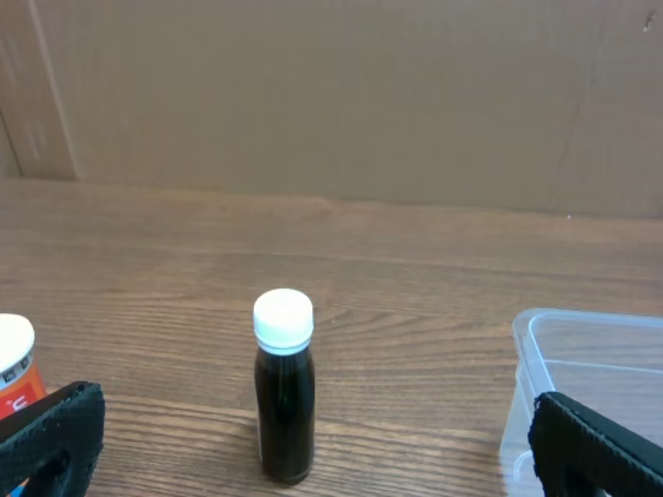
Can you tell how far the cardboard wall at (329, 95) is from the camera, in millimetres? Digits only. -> 560
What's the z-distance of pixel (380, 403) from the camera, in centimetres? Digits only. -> 31.1
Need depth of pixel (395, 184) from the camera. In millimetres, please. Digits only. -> 610
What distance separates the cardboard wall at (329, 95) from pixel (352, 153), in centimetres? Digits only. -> 8.0
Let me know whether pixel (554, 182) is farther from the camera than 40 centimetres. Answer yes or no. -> yes
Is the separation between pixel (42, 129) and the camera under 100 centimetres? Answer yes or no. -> yes
